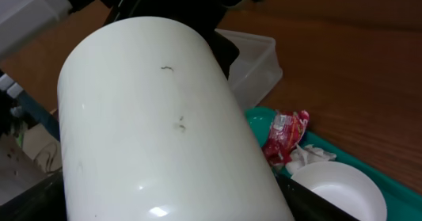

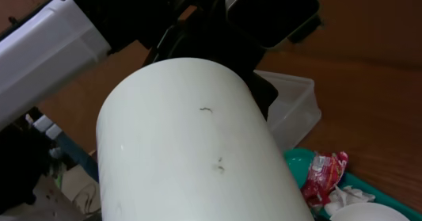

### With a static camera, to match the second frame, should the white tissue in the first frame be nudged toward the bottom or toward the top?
toward the bottom

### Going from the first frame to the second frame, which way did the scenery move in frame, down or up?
down

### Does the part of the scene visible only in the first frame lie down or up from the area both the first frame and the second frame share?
down

